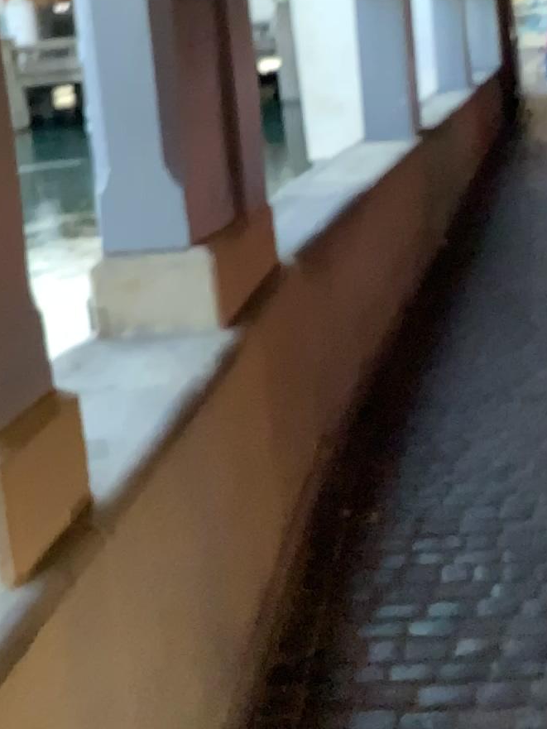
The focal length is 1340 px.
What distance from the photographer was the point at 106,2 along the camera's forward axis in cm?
291

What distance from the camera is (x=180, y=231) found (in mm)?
3194

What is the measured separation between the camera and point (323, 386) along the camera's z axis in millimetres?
4264

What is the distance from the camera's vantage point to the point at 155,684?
223 centimetres

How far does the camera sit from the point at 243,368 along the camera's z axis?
10.3 feet

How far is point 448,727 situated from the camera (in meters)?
2.66

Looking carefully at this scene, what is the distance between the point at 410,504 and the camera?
383 centimetres

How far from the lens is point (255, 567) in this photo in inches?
122

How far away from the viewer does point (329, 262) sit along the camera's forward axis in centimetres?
459
